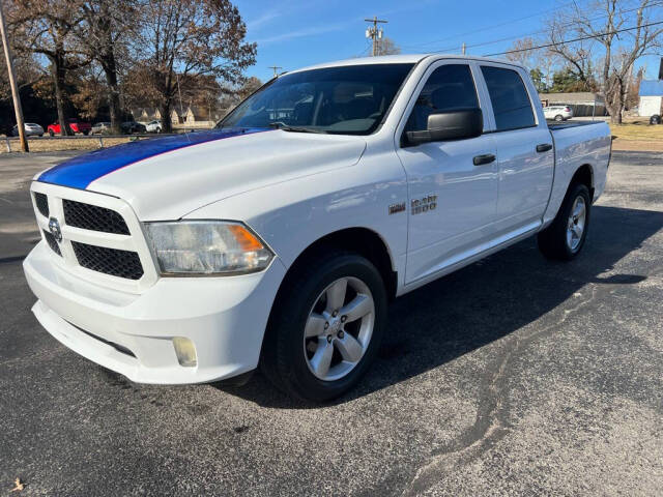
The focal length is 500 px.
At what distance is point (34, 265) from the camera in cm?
280

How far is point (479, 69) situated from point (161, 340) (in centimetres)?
303

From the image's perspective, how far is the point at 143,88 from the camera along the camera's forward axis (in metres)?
32.2

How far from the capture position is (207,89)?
115 feet

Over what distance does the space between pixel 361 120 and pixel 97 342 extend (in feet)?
6.36

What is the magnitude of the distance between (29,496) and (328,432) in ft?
4.37

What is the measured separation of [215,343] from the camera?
7.00ft

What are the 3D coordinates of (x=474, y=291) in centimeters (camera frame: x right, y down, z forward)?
(128, 38, 443)

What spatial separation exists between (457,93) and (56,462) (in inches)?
128

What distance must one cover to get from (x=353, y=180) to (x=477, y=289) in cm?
237

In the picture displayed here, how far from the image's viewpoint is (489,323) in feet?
12.3

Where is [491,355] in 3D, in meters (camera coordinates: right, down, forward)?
(1.05, 0.70, 3.23)

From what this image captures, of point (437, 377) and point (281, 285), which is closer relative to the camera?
point (281, 285)

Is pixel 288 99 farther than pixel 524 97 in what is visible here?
No

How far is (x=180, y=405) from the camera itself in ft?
9.02

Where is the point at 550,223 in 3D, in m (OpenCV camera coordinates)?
(2.11, -0.24, 4.77)

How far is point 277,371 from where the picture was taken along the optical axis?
2.44 metres

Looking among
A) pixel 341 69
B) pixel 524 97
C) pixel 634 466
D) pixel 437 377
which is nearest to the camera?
pixel 634 466

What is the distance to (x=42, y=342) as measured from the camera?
3.54 metres

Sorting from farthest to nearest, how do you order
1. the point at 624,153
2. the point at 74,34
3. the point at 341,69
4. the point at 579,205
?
the point at 74,34
the point at 624,153
the point at 579,205
the point at 341,69

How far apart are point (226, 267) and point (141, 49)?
102 ft

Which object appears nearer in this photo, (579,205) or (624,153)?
(579,205)

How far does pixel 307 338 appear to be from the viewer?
2574 millimetres
